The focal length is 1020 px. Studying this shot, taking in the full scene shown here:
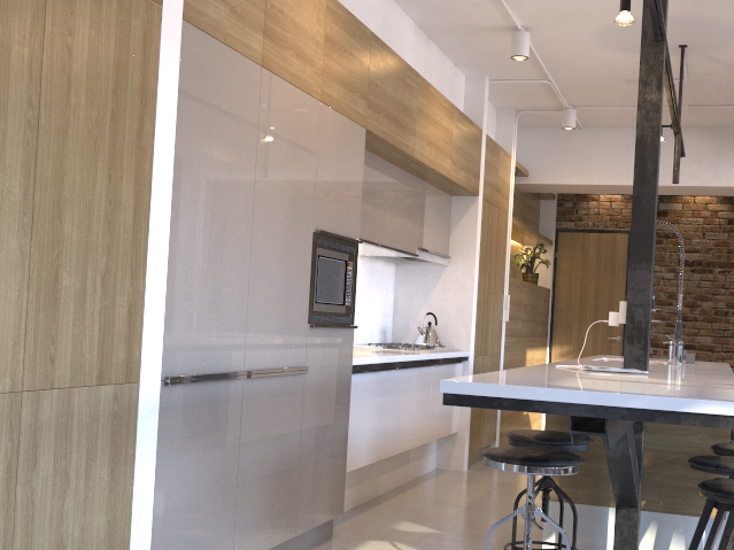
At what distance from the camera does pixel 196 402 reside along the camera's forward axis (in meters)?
3.48

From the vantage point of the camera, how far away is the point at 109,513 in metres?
3.00

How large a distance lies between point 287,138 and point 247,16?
0.56m

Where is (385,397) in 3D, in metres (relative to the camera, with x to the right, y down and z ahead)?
(0.10, 0.68, 5.63)

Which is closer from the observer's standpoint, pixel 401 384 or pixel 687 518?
pixel 687 518

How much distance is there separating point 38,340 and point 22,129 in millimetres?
541

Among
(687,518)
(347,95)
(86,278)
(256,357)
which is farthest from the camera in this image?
(347,95)

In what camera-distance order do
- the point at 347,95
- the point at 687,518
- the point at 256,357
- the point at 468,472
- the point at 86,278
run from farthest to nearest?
the point at 468,472
the point at 347,95
the point at 687,518
the point at 256,357
the point at 86,278

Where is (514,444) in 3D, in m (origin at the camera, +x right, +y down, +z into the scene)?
(0.59, 0.69, 4.08)

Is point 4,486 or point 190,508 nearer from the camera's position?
point 4,486

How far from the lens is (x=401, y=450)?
597 cm

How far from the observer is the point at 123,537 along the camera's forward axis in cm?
308

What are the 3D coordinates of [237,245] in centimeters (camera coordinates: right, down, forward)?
(-47, -11, 372)

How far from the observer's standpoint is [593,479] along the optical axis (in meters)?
4.52

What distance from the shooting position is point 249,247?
383 cm

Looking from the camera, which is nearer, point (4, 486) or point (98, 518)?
point (4, 486)

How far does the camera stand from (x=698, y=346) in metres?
10.3

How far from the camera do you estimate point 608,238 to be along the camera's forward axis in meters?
10.6

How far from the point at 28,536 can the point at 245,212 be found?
1.51 metres

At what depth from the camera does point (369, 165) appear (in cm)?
567

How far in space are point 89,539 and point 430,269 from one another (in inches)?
188

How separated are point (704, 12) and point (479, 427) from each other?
350cm

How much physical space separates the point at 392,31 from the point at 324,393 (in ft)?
7.48
